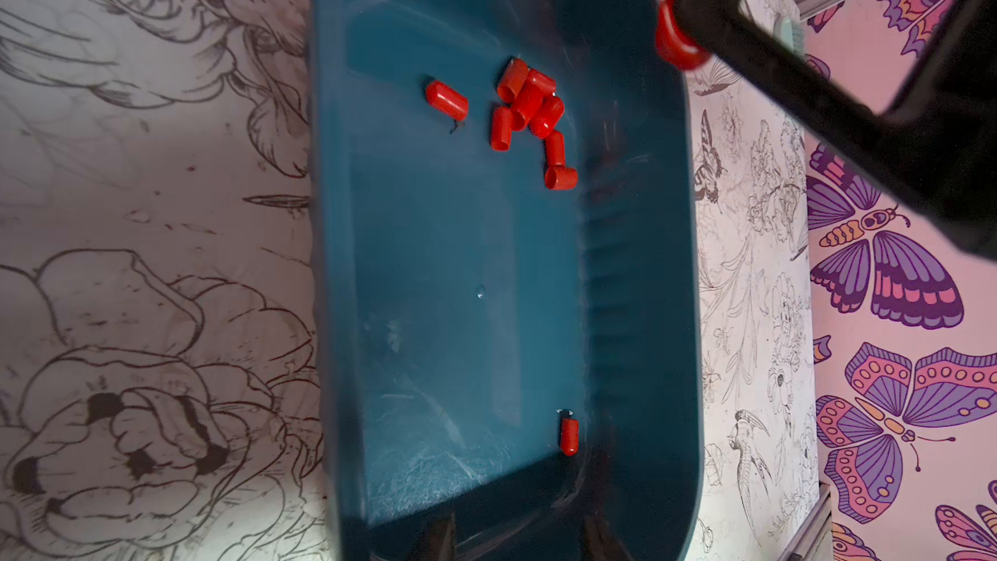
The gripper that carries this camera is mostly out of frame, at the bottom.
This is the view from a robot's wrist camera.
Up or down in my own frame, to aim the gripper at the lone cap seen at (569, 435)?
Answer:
down
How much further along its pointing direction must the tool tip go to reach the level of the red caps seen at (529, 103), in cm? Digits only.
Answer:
15.0
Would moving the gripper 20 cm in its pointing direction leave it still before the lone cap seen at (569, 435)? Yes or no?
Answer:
no
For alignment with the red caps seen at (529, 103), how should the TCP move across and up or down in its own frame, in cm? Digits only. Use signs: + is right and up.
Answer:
[0.6, 9.5]
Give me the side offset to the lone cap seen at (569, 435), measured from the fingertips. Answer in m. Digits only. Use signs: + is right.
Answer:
0.028
